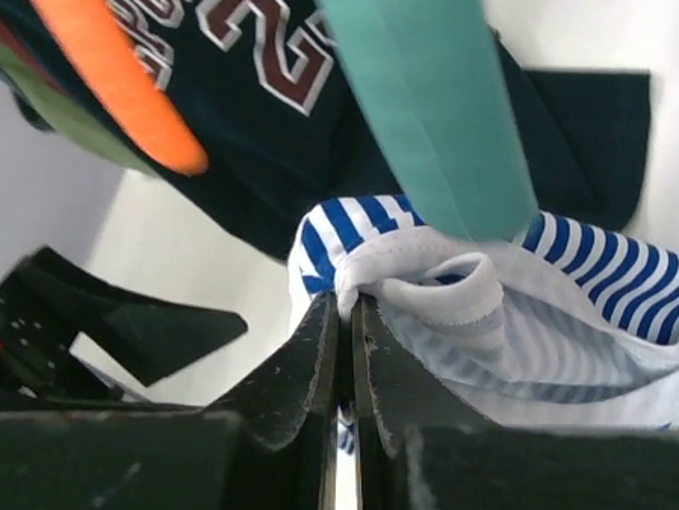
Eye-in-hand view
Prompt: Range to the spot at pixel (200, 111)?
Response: I'd say 42.6 centimetres.

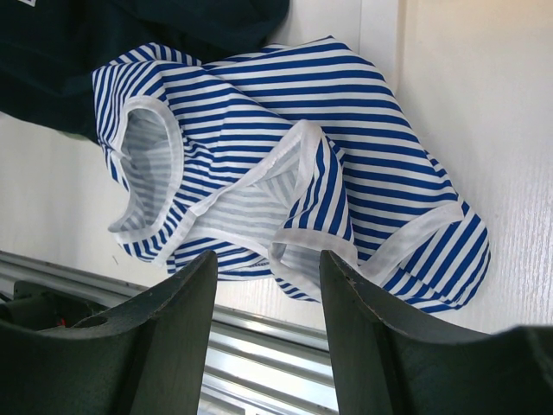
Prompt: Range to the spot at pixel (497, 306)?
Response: I'd say 24.3 centimetres.

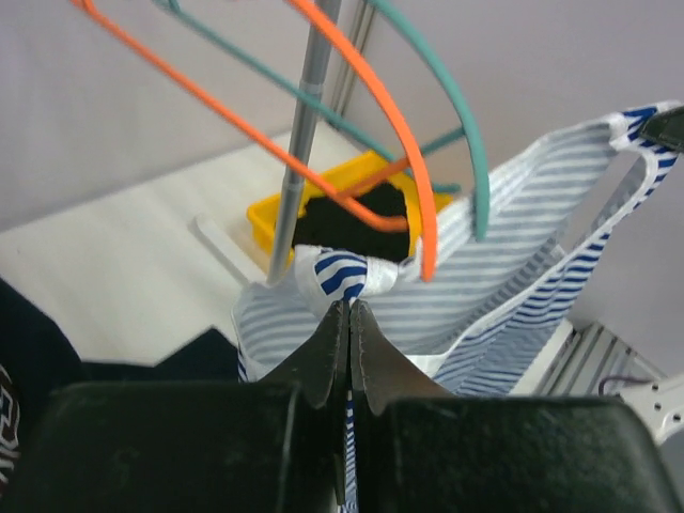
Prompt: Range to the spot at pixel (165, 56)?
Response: I'd say 60.8 centimetres.

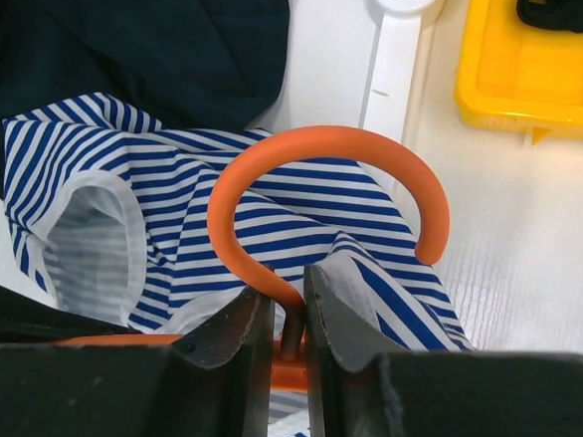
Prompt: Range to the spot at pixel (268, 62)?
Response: I'd say 32.0 centimetres.

